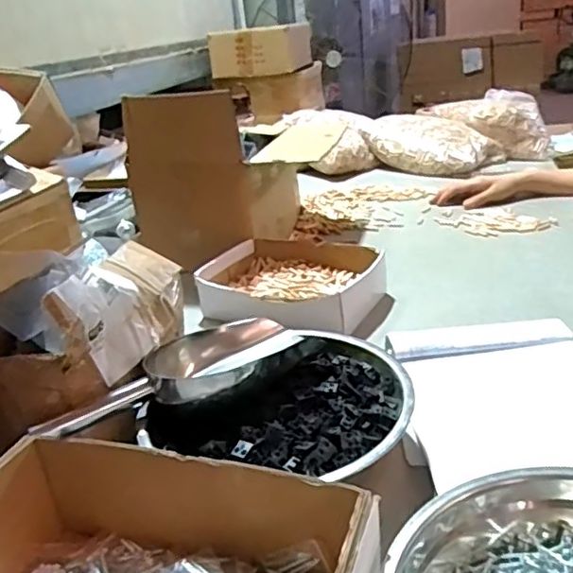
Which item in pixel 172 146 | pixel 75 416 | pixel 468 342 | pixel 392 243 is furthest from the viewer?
pixel 392 243

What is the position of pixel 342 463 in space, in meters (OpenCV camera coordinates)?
(0.044, 0.138, 0.472)

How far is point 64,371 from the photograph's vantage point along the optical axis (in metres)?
0.52

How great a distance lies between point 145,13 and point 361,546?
1.35 m

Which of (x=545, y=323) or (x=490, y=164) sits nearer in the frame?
(x=545, y=323)

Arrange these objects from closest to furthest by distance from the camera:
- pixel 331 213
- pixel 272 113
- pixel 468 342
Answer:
pixel 468 342 → pixel 331 213 → pixel 272 113

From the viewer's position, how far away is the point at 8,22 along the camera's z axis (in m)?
1.00

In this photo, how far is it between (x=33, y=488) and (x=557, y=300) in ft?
2.17

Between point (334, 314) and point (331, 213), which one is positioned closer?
point (334, 314)

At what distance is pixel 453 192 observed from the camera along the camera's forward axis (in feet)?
3.93

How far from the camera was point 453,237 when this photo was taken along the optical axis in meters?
1.04

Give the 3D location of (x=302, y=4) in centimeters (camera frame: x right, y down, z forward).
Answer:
(6.8, -123.1, 263.7)

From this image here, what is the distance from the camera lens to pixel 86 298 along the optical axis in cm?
51.6

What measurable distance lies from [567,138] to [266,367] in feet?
5.54

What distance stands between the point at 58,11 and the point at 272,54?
68.8 centimetres

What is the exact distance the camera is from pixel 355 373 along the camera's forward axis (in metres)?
0.60

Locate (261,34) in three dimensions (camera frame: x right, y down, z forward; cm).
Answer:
(-6.7, -67.6, 162.2)

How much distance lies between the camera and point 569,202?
1.14 m

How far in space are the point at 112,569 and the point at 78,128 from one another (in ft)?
3.31

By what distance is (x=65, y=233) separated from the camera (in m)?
0.78

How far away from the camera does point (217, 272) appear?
2.950ft

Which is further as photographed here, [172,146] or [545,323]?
[172,146]

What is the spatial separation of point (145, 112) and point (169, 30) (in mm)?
690
